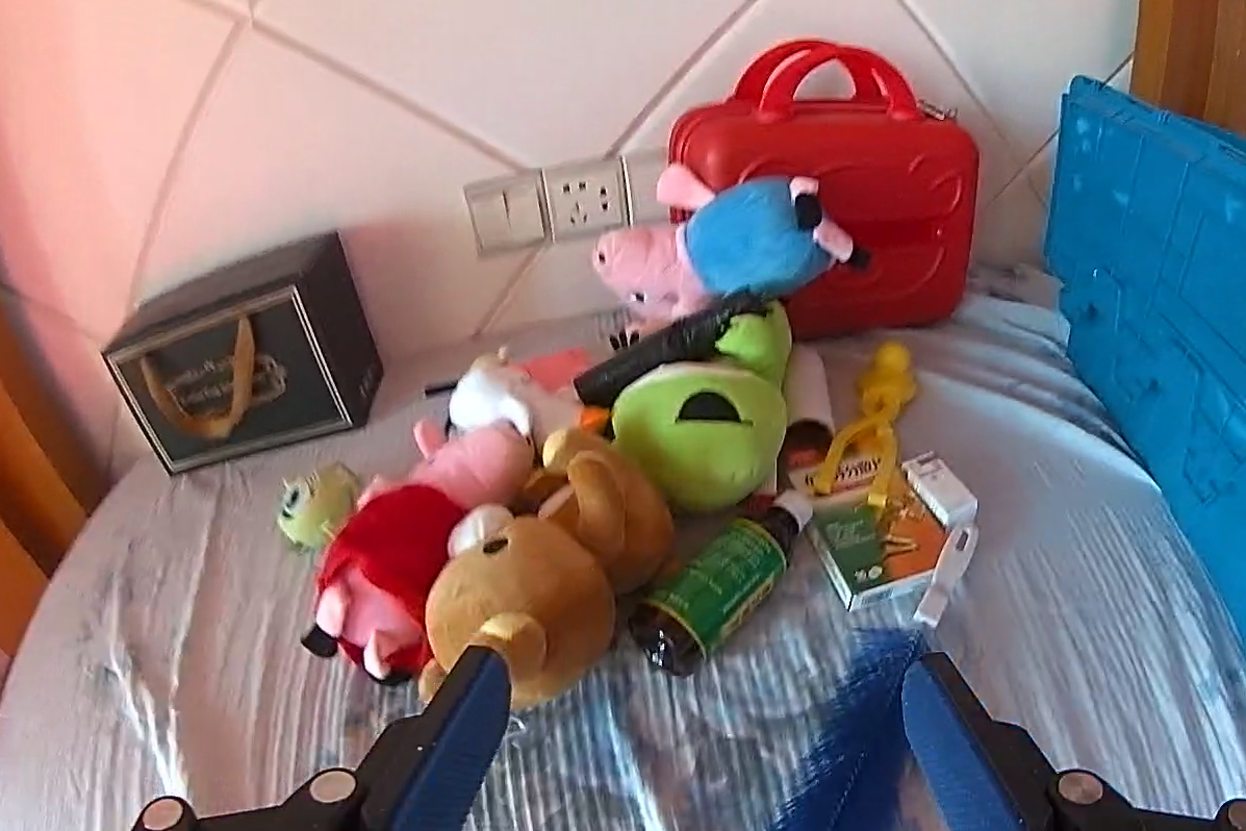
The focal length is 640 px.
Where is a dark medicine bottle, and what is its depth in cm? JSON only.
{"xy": [688, 613], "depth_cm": 35.5}
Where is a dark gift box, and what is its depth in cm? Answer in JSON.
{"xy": [283, 312], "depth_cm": 46.4}
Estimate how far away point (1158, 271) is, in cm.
36.3
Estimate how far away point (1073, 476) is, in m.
0.474
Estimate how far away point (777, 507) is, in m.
0.421
